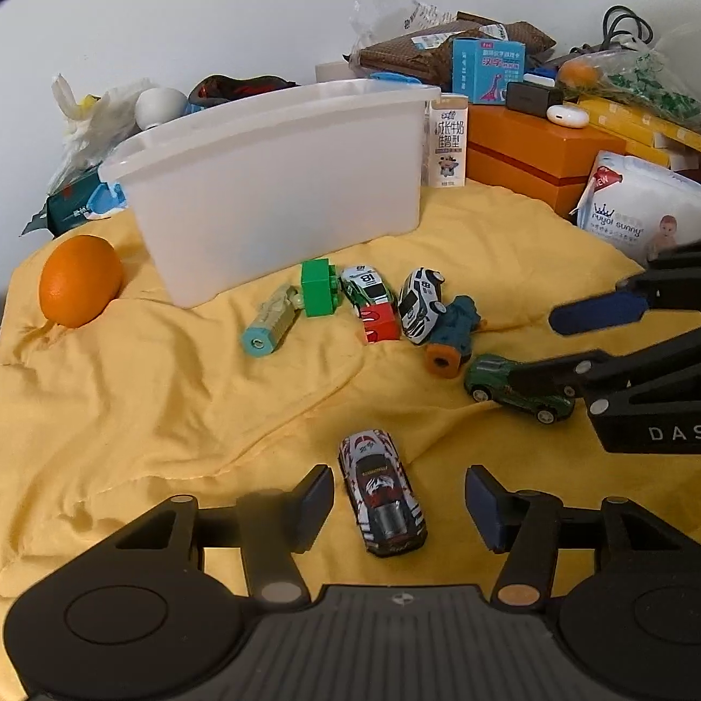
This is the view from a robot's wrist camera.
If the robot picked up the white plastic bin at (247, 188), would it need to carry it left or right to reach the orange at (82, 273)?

left

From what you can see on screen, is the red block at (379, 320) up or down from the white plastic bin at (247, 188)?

down

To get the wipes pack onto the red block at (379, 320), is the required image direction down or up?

down

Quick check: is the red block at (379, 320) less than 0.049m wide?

yep

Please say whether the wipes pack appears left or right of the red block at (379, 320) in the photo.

right

